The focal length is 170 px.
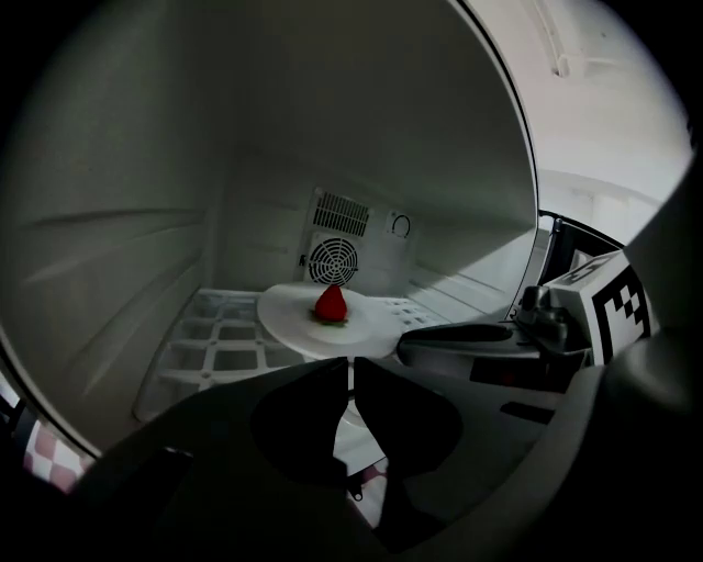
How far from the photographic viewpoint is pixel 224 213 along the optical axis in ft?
0.522

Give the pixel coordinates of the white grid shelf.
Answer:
(210,335)

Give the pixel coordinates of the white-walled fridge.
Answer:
[133,221]

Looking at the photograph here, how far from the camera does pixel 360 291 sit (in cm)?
30.4

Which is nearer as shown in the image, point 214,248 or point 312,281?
point 214,248

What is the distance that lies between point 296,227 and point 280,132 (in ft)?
0.376

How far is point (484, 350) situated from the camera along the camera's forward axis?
8.1 cm

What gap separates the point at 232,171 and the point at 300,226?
4.27 inches

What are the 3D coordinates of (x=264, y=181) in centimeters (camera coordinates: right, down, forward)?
(-10.5, -11.8, 16.9)

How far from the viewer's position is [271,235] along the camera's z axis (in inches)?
7.76

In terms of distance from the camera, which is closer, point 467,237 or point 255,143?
point 255,143

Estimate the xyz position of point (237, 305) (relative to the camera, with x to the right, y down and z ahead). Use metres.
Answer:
(-0.124, 0.028, 0.159)

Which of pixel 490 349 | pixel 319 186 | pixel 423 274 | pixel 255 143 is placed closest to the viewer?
pixel 490 349

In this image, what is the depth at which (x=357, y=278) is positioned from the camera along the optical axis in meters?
0.288

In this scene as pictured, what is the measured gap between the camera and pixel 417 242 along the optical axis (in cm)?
32.0

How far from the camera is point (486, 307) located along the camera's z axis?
21.0 cm

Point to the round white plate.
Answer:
[291, 322]

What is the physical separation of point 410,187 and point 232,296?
0.259m

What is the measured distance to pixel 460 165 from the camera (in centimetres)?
11.4

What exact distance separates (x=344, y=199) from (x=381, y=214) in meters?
0.074
